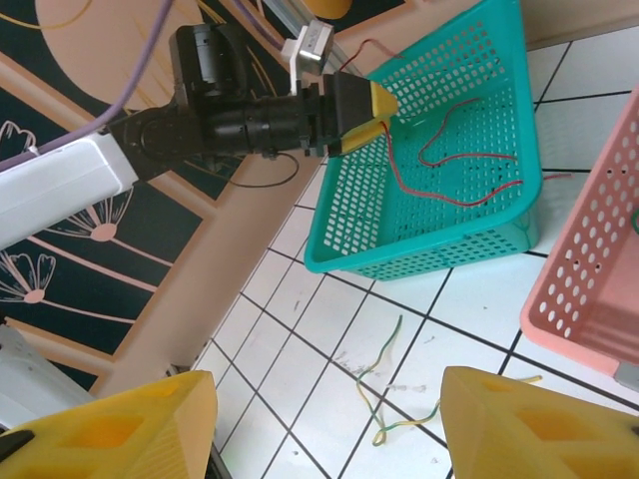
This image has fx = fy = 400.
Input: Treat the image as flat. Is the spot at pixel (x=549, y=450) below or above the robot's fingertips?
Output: The spot at pixel (x=549, y=450) appears below the robot's fingertips in the image.
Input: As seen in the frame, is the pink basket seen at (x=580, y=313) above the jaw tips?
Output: Yes.
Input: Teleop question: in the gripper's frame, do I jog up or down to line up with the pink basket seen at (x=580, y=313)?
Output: Move down.
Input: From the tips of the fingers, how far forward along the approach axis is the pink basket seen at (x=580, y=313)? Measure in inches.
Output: About 7.4 in along the axis.
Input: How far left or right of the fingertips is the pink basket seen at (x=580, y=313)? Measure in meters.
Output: From here, 0.207 m right.
